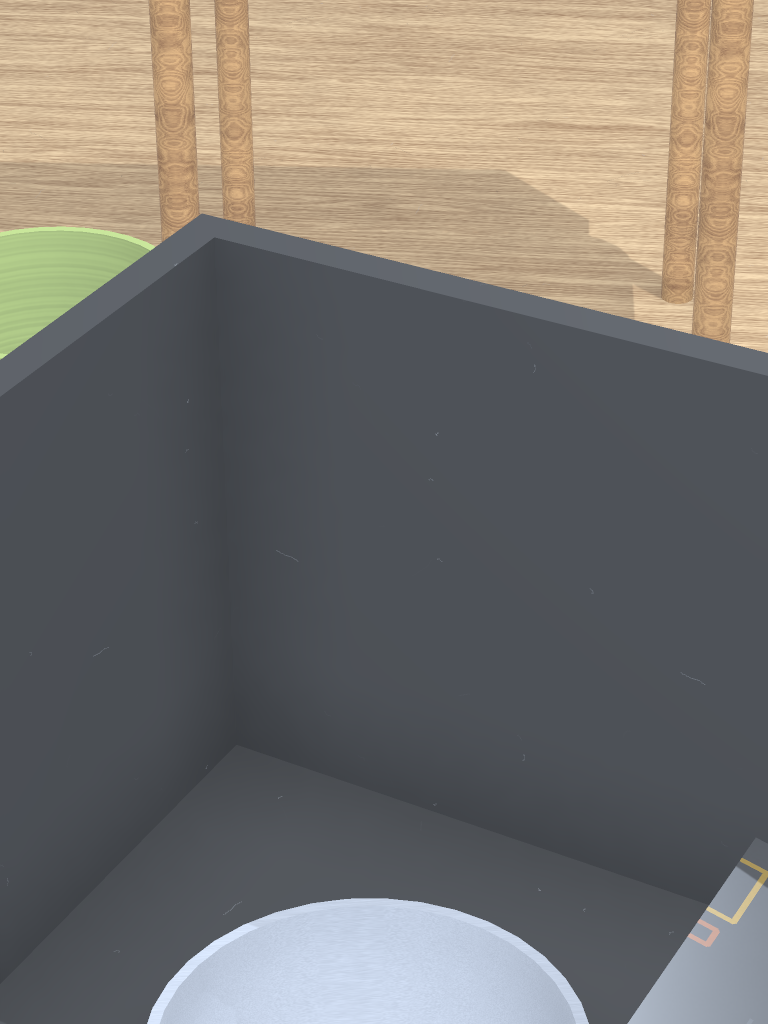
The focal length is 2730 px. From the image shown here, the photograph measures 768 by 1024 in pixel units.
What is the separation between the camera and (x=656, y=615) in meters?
0.706

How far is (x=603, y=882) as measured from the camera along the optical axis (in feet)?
2.473

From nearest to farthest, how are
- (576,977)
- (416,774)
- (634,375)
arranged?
(634,375)
(576,977)
(416,774)

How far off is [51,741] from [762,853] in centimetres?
19.0

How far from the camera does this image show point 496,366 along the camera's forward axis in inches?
27.30

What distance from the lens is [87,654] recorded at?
71.6 cm

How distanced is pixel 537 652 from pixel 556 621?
0.043 feet

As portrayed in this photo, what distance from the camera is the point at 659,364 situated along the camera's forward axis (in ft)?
2.193

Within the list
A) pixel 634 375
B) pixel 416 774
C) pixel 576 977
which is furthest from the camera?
pixel 416 774

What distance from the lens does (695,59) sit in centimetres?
224.3

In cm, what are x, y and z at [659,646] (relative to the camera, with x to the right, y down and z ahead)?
(7.2, 3.5, 71.1)

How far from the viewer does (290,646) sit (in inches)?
30.61

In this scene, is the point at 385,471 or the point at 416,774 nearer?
the point at 385,471

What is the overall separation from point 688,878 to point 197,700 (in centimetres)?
14.8

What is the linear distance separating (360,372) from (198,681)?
0.373 ft

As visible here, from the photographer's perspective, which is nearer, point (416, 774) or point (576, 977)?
point (576, 977)

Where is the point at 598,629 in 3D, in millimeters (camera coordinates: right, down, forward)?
(56, 31, 718)

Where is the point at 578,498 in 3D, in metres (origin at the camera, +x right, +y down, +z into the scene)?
(0.050, -0.003, 0.701)

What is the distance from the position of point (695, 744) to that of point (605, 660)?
0.032 metres

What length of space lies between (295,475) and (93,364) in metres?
0.084

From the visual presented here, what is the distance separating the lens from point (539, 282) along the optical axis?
2.399 m

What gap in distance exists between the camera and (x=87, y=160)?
2619mm
